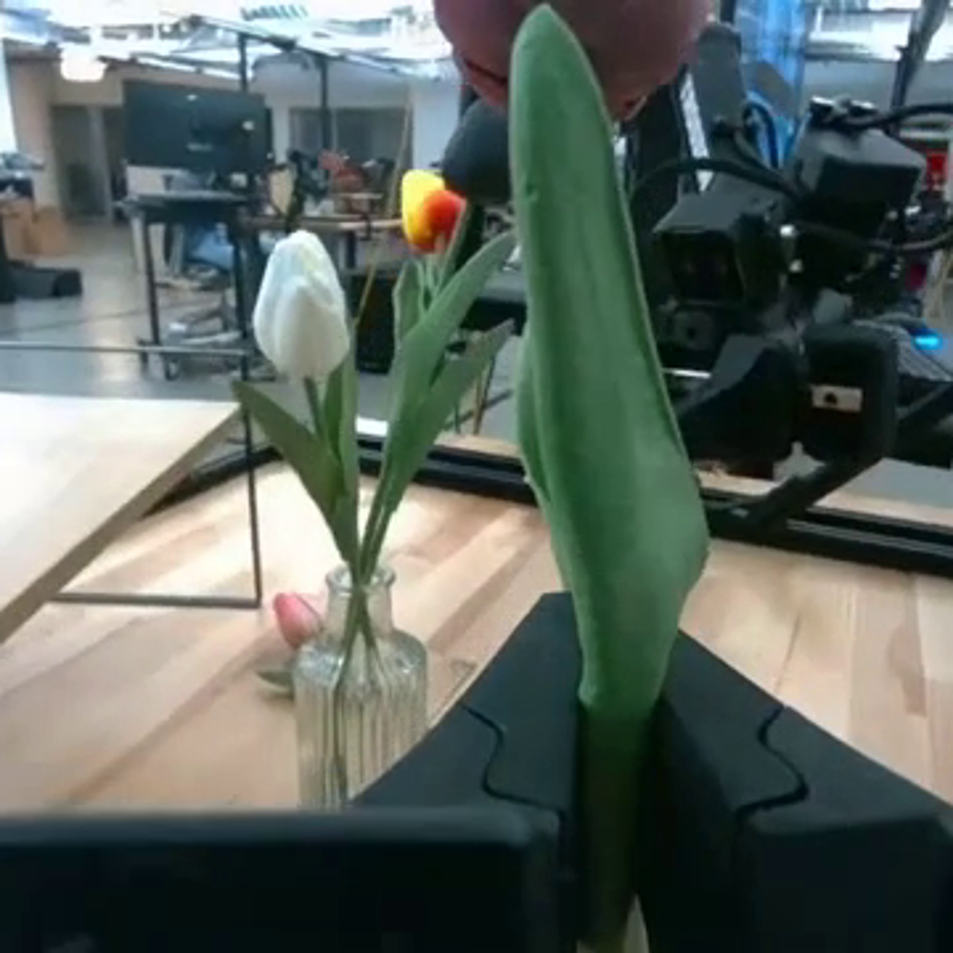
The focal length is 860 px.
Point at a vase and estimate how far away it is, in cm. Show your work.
Location: (358, 676)
Opposite edges: (295, 686), (427, 686)
Apparent span = 427 - 295 = 132 px
Real span ≈ 6.0 cm
Distance = focal length · real span / apparent span = 860 · 6.0 / 132 = 39.1 cm
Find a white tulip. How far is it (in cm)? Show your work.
Location: (300, 305)
Opposite edges: (290, 237), (307, 377)
Apparent span = √((307 - 290)² + (377 - 237)²) = 141 px
Real span ≈ 4.6 cm
Distance = focal length · real span / apparent span = 860 · 4.6 / 141 = 28.1 cm
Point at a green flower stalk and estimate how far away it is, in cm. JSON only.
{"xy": [610, 475], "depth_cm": 8.1}
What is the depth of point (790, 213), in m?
0.44
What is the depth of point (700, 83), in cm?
60.3
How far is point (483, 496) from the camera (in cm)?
87.2
